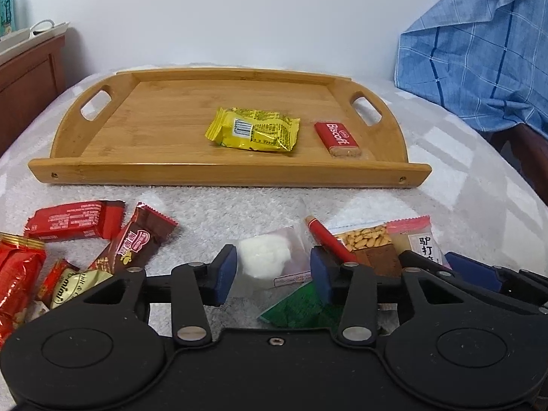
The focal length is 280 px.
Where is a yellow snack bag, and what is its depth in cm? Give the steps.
Position in the image: (234, 127)
Opposite edges: (210, 124), (296, 135)
Size in the image = √((296 - 210)² + (135 - 124)²) = 87 px
Real size ≈ 8.4 cm
Distance = focal length · real size / size in the image = 280 · 8.4 / 87 = 27.0 cm
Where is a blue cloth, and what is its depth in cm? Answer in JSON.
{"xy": [494, 52], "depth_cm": 52.1}
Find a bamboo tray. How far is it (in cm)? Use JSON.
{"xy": [146, 137], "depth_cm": 26.8}
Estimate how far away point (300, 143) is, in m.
0.284
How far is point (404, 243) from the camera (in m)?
0.185
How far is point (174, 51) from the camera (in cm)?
57.0
